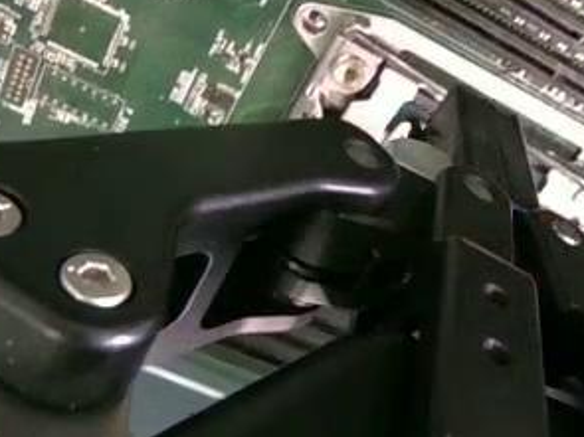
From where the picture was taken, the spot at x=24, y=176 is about 83 millimetres away.
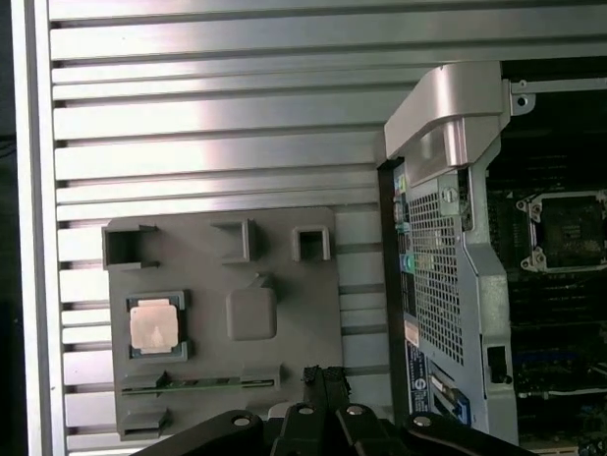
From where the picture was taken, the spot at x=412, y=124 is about 259 millimetres away.
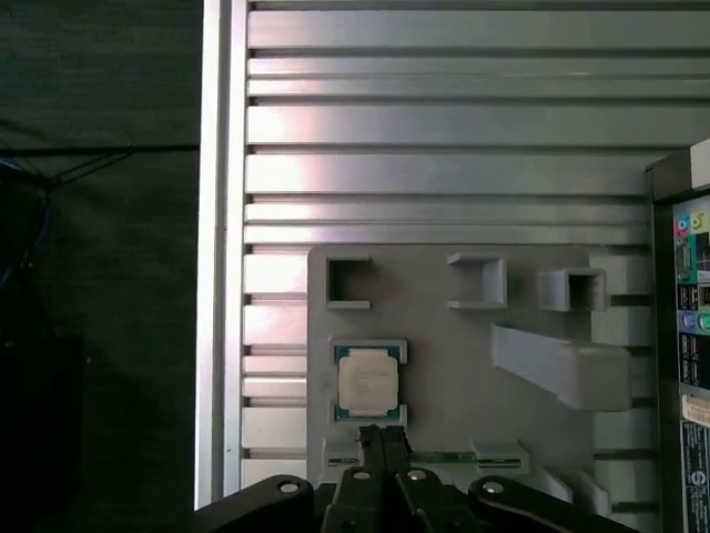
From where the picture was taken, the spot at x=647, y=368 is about 339 millimetres away.
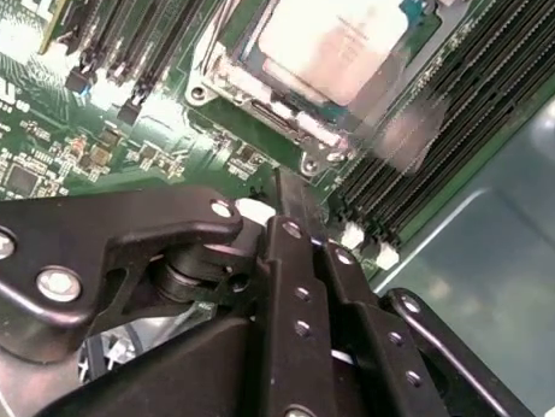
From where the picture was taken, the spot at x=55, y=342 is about 65 millimetres away.
